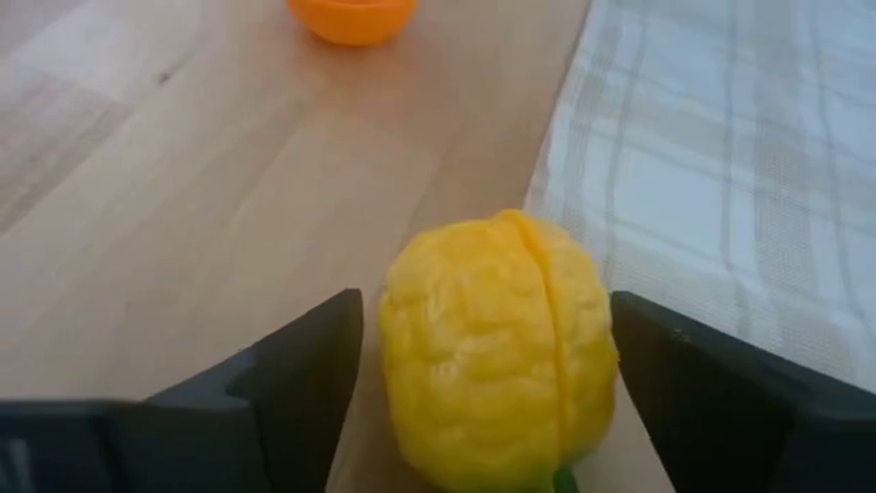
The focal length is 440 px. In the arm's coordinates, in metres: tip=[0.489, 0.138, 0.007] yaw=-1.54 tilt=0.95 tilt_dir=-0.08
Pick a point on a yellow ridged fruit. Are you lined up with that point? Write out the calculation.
Yellow ridged fruit: at (500, 354)
Going straight down, the gripper lands at: (478, 318)
Offset right in the picture ≈ -0.003 m
Offset up in the picture ≈ -0.018 m
Picture right, in the arm's axes = (cos(yaw), sin(yaw)) = (cos(-1.54), sin(-1.54)) = (0.031, -1.000)
Picture up, in the arm's axes = (-sin(yaw), cos(yaw)) = (1.000, 0.031)
Move = offset right * picture right + offset up * picture up = -0.003 * (0.031, -1.000) + (-0.018) * (1.000, 0.031) = (-0.018, 0.002) m
Goal = tip + move = (0.489, 0.138) + (-0.018, 0.002) = (0.471, 0.140) m
Length of the move = sqrt((-0.018)^2 + 0.002^2) = 0.018 m
Lined up (within 0.02 m)? 0.018 < 0.02, so yes
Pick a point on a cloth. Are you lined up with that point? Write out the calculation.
Cloth: at (704, 178)
Going straight down, the gripper lands at: (478, 318)
Offset right in the picture ≈ 0.086 m
Offset up in the picture ≈ 0.060 m
Picture right, in the arm's axes = (cos(yaw), sin(yaw)) = (cos(-1.54), sin(-1.54)) = (0.031, -1.000)
Picture up, in the arm's axes = (-sin(yaw), cos(yaw)) = (1.000, 0.031)
Move = offset right * picture right + offset up * picture up = 0.086 * (0.031, -1.000) + 0.060 * (1.000, 0.031) = (0.063, -0.084) m
Goal = tip + move = (0.489, 0.138) + (0.063, -0.084) = (0.552, 0.054) m
Length of the move = sqrt(0.063^2 + (-0.084)^2) = 0.105 m
Lined up (within 0.02 m)? 0.105 >= 0.02, so no
